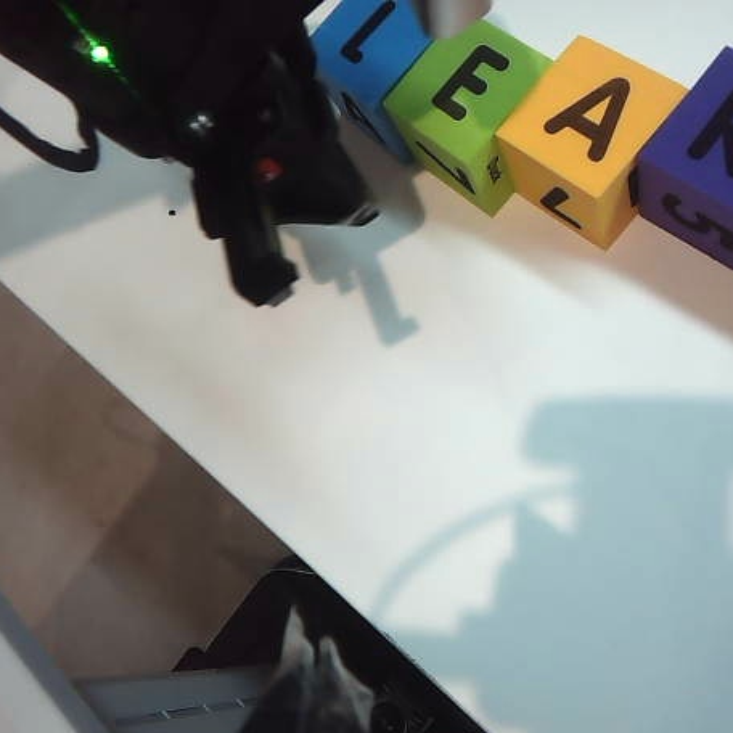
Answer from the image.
- Suppose the green block seen at 449,105 slid a tiny bit right within the picture. Would its on-screen distance from the yellow-orange cube seen at 571,140 grow?
= no
- After the wrist spins the camera half a turn around its viewing axis, where would the blue block seen at 367,44 be relative to the yellow-orange cube seen at 571,140: right or left?
= right
